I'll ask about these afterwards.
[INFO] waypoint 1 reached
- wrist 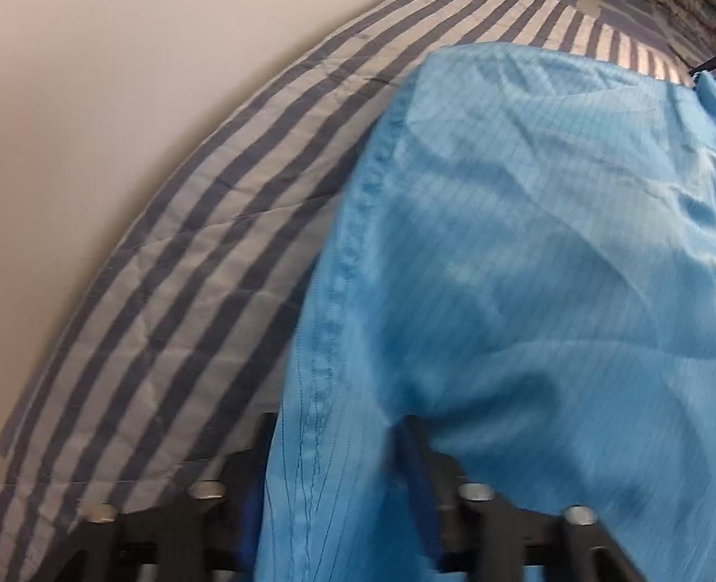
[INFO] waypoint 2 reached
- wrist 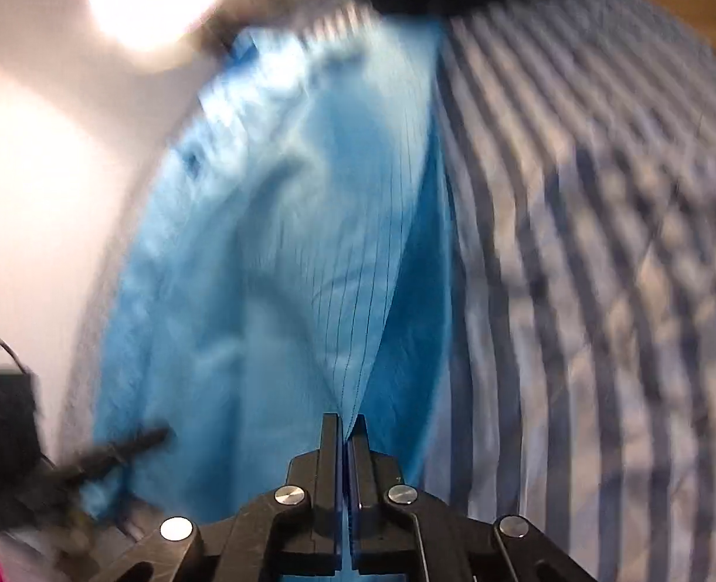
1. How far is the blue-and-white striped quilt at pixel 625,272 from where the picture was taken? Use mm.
122 millimeters
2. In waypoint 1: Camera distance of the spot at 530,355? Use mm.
107 millimeters
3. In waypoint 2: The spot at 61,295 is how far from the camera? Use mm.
522 millimeters
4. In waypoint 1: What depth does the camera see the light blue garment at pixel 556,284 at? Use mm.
116 millimeters
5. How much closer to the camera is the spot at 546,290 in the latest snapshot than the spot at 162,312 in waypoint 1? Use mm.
24 millimeters
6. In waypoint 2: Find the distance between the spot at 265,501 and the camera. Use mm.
66 millimeters
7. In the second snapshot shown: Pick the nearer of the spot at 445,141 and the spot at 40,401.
the spot at 445,141
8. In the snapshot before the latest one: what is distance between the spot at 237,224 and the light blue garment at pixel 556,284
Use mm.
150 millimeters
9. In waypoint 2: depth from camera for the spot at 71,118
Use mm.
545 millimeters
